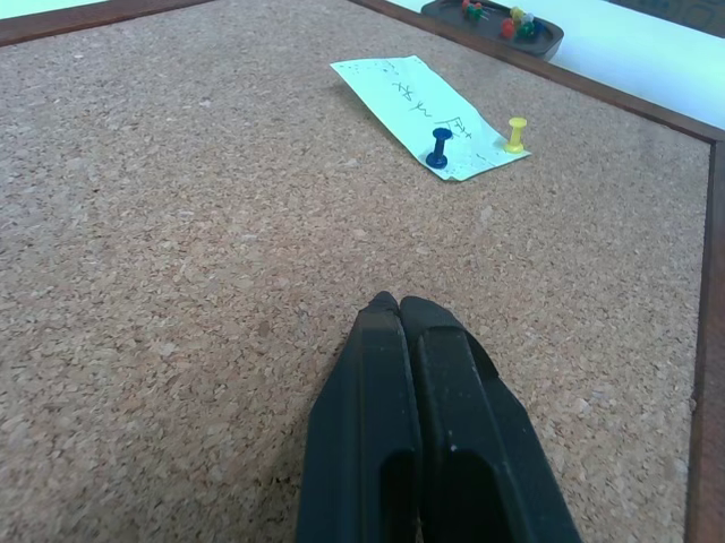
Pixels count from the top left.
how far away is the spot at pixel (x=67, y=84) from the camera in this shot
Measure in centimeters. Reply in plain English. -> That's 15.9 centimeters.
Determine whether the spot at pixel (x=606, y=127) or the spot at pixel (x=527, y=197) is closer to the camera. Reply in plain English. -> The spot at pixel (x=527, y=197), I think.
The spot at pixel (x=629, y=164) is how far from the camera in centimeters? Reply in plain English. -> Its depth is about 19.0 centimeters.
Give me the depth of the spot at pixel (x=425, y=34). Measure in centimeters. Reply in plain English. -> About 26.0 centimeters.
